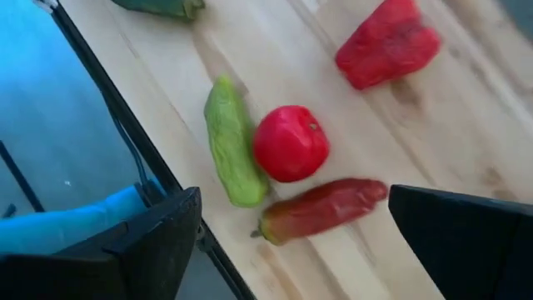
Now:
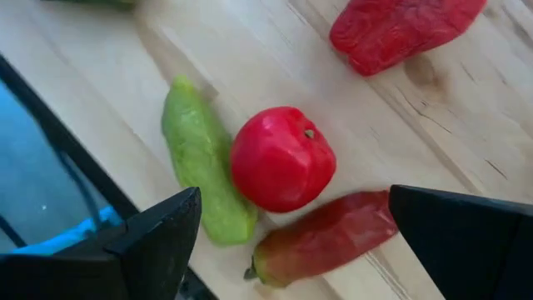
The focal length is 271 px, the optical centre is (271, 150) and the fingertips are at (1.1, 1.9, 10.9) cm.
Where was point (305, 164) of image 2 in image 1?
[306, 146]
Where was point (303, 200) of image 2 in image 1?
[303, 174]
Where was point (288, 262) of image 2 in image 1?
[287, 224]
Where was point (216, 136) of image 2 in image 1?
[244, 122]
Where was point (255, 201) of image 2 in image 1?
[267, 171]
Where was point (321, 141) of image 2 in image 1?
[321, 133]
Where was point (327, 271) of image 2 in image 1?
[315, 233]
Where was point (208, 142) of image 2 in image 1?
[238, 125]
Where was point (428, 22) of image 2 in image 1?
[400, 56]
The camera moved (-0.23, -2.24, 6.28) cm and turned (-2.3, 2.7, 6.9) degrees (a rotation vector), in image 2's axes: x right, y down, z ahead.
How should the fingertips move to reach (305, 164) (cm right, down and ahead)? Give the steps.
Match in image 1: (306, 146)
Lens distortion: small
Without the rotation = (306, 146) rotated by (2.3, -2.7, -6.9) degrees = (292, 132)
Parallax in y = 132 - 164 = -32 px
Pixels from centre = 132 - 150 = -18 px
Depth = (focal length × move down - pixels from centre × move ahead) / parallax = (271 × (-2.24) - (-18) × 6.28) / (-32) = (-607.04 - (-113.04)) / (-32) = -494 / (-32) = 15.4 cm
Right of the camera = (x - centre x) × depth / focal length = (305 - 271) × 15.4 / 271 = 1.9 cm
Down from the camera = (y - centre y) × depth / focal length = (164 - 150) × 15.4 / 271 = 0.8 cm
From the fingertips = (right, down, depth) - fingertips = (1.9, 0.8, 15.4) - (1.1, 1.9, 10.9) = (0.8, -1.1, 4.5) cm
If I closed now, would that point be between the fingertips? no
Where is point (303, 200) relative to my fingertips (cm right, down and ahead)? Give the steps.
Match in image 1: (303, 174)
Lens distortion: small
Without the rotation = (303, 174) rotated by (2.3, -2.7, -6.9) degrees = (292, 160)
Parallax in y = 160 - 200 = -40 px
Pixels from centre = 160 - 150 = 10 px
Depth = (focal length × move down - pixels from centre × move ahead) / parallax = (271 × (-2.24) - 10 × 6.28) / (-40) = (-607.04 - 62.8) / (-40) = -669.84 / (-40) = 16.7 cm
Right of the camera = (x - centre x) × depth / focal length = (303 - 271) × 16.7 / 271 = 2.0 cm
Down from the camera = (y - centre y) × depth / focal length = (200 - 150) × 16.7 / 271 = 3.1 cm
From the fingertips = (right, down, depth) - fingertips = (2.0, 3.1, 16.7) - (1.1, 1.9, 10.9) = (0.9, 1.2, 5.8) cm
If I closed now, would that point be between the fingertips? no
